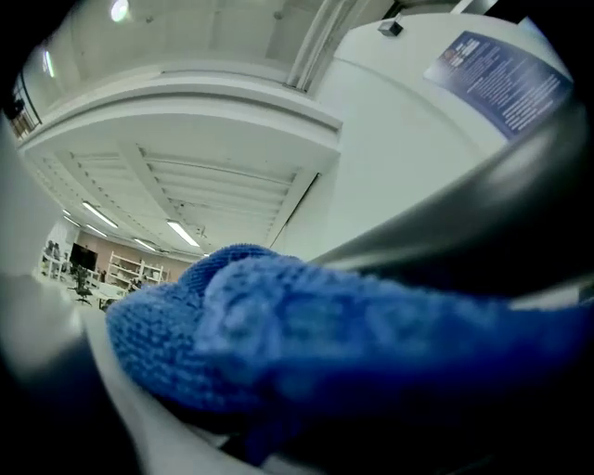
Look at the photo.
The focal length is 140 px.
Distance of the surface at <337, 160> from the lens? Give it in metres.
0.849

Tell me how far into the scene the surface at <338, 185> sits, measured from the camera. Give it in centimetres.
80.4

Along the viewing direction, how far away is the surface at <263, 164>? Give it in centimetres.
125.0

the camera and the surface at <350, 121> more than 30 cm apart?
Yes.

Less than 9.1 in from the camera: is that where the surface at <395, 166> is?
No.

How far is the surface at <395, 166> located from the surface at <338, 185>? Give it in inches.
16.0

